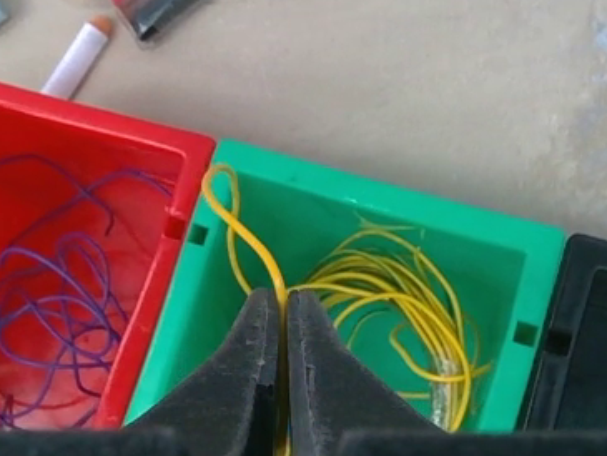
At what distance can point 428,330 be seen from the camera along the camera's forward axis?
0.817 ft

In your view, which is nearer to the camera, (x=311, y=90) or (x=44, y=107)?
(x=44, y=107)

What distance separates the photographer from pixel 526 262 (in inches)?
8.91

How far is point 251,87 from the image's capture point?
34.1cm

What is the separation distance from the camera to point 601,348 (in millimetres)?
289

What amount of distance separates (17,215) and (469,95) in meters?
0.212

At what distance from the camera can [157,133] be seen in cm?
25.9

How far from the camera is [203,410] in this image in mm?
85

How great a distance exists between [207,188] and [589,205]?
6.42 inches

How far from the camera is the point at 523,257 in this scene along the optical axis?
22.9cm

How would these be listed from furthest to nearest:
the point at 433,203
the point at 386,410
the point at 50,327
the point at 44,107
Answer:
the point at 50,327 → the point at 44,107 → the point at 433,203 → the point at 386,410

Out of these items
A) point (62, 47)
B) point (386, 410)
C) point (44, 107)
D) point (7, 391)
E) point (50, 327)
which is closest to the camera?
point (386, 410)

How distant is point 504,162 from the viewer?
1.029 ft

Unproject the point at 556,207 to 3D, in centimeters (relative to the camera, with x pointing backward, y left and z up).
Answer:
(-30.6, -10.6, 0.9)

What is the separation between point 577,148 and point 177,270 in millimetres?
179

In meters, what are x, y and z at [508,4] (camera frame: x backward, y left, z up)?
(-0.327, -0.092, 0.101)

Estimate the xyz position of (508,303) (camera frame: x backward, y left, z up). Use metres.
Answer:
(-0.233, -0.066, -0.024)

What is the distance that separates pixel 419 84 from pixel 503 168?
0.176ft

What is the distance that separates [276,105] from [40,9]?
0.140 meters

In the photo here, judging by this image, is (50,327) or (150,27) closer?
(50,327)

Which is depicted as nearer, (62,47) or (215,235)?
(215,235)

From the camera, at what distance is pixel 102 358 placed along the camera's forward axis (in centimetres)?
31.9
